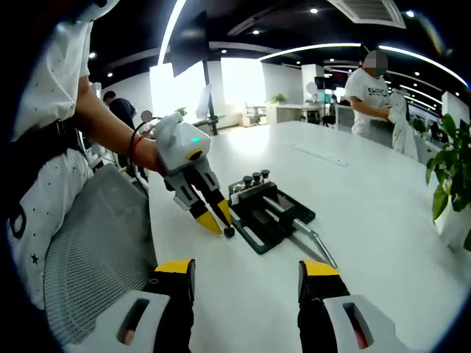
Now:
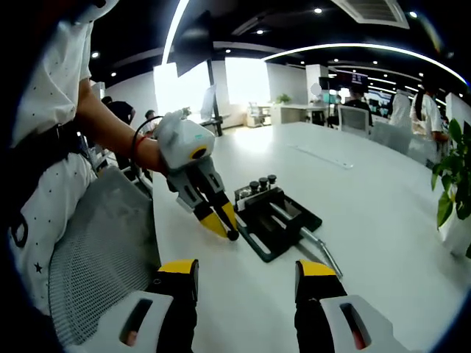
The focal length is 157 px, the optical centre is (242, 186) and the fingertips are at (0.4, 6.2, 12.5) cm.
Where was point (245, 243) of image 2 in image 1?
[239, 236]
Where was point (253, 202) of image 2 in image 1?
[247, 196]
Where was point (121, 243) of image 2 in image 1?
[117, 239]
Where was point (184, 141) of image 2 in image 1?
[182, 144]
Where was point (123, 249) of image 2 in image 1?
[119, 245]
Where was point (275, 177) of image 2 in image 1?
[268, 172]
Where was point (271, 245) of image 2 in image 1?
[264, 238]
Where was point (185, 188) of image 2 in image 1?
[181, 188]
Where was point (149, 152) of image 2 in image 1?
[146, 152]
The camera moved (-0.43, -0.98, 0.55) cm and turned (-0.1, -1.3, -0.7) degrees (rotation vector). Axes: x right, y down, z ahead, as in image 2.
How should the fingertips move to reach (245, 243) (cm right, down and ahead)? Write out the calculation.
In image 1: (239, 236)
Lens distortion: small
Without the rotation = (239, 236) rotated by (0.1, 1.3, 0.7) degrees = (242, 236)
Parallax in y = 236 - 243 = -7 px, too small to triangulate
Estimated depth ≈ 26.0 cm
Right of the camera ≈ 0.5 cm
Down from the camera ≈ 9.8 cm
From the fingertips = (right, down, depth) - fingertips = (0.5, 9.8, 26.0) - (0.4, 6.2, 12.5) = (0.1, 3.6, 13.5) cm
Between the fingers? no
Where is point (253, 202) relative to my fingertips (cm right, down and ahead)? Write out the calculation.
In image 1: (247, 196)
Lens distortion: small
Without the rotation = (247, 196) rotated by (0.1, 1.3, 0.7) degrees = (250, 196)
Parallax in y = 196 - 202 = -6 px, too small to triangulate
Estimated depth ≈ 27.9 cm
Right of the camera = (x - centre x) * depth / focal length = (253 - 242) * 27.9 / 157 = 2.0 cm
Down from the camera = (y - centre y) * depth / focal length = (202 - 186) * 27.9 / 157 = 2.8 cm
From the fingertips = (right, down, depth) - fingertips = (2.0, 2.8, 27.9) - (0.4, 6.2, 12.5) = (1.6, -3.4, 15.4) cm
Between the fingers? no
